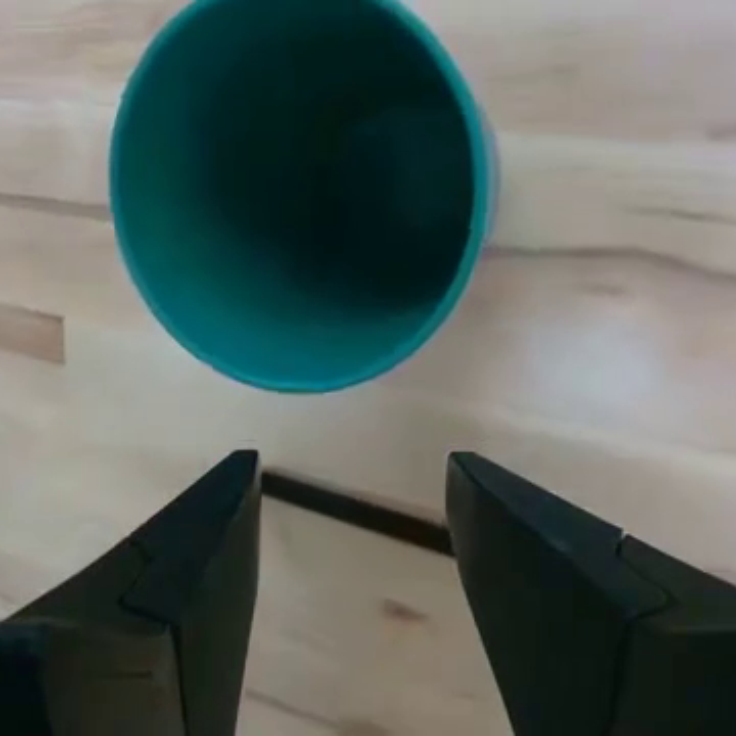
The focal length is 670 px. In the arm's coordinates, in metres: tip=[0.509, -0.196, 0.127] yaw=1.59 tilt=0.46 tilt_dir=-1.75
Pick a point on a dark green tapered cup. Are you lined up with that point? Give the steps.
Dark green tapered cup: pixel (299, 189)
Going straight down, the gripper lands at: (508, 327)
Gap right in the picture ≈ -0.061 m
Gap up in the picture ≈ 0.043 m
Picture right, in the arm's axes = (cos(yaw), sin(yaw)) = (cos(1.59), sin(1.59)) = (-0.019, 1.000)
Picture up, in the arm's axes = (-sin(yaw), cos(yaw)) = (-1.000, -0.019)
Move = gap right * picture right + gap up * picture up = -0.061 * (-0.019, 1.000) + 0.043 * (-1.000, -0.019) = (-0.042, -0.062) m
Target = tip + move = (0.509, -0.196) + (-0.042, -0.062) = (0.467, -0.258) m
Distance to move = sqrt((-0.042)^2 + (-0.062)^2) = 0.075 m
Lined up (within 0.02 m)? 0.075 >= 0.02, so no
